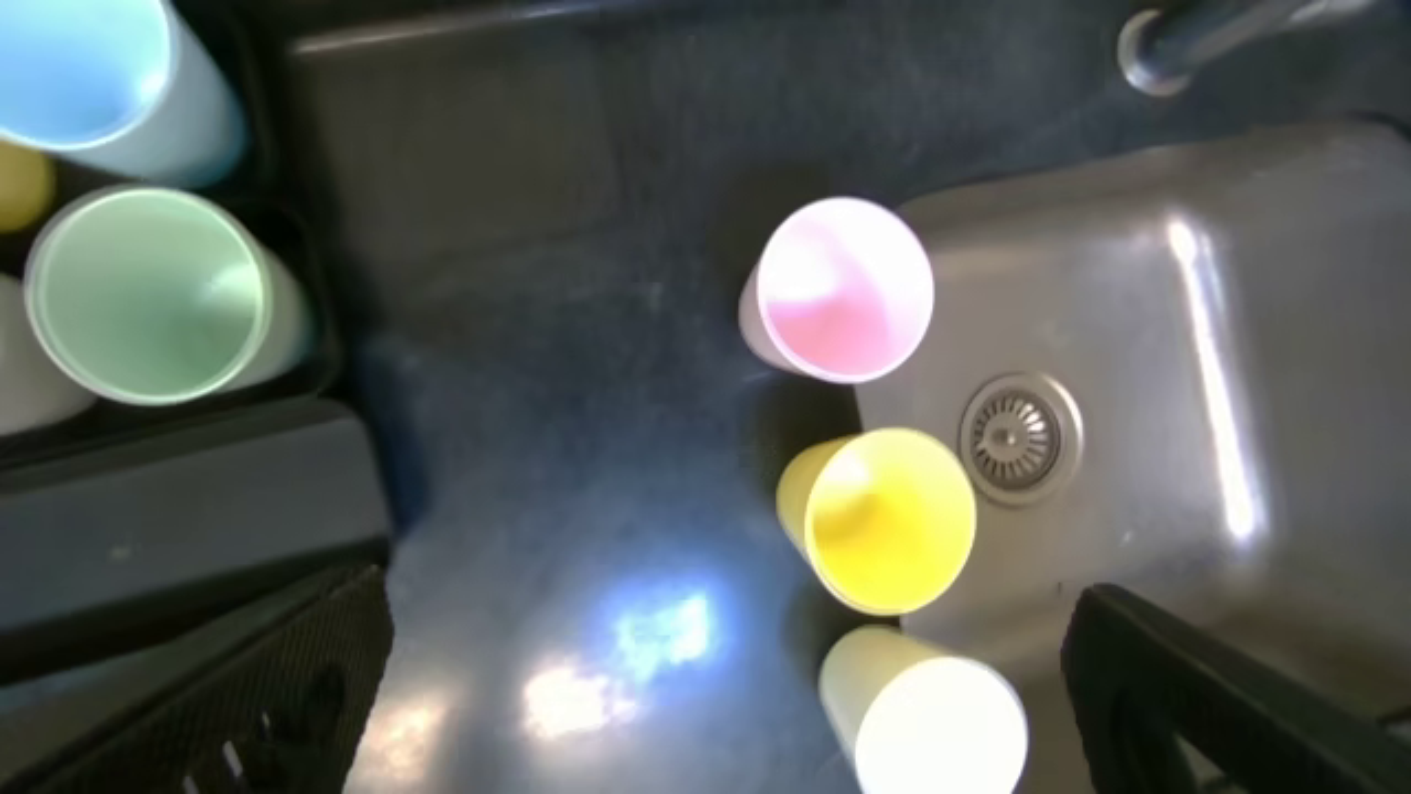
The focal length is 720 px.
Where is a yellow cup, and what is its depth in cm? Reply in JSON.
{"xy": [887, 519], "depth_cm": 34.2}
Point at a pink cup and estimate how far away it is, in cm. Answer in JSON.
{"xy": [838, 292], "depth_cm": 34.6}
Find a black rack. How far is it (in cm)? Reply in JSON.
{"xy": [199, 497], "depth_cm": 32.4}
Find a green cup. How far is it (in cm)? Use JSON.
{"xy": [151, 296], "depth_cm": 27.9}
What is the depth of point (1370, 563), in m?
0.425
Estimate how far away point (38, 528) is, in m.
0.312
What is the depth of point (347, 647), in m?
0.093
